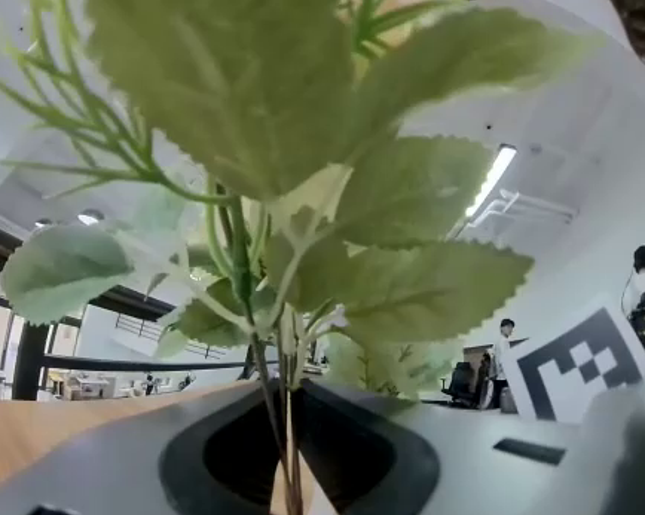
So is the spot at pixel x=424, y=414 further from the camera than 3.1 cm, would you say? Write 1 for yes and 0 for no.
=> 1
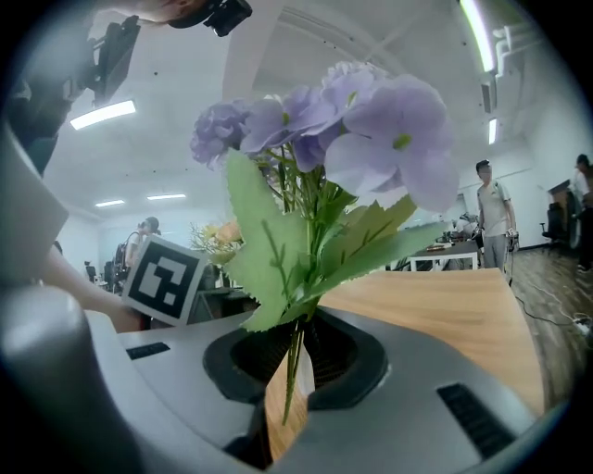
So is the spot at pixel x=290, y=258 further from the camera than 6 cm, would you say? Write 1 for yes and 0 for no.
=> 1
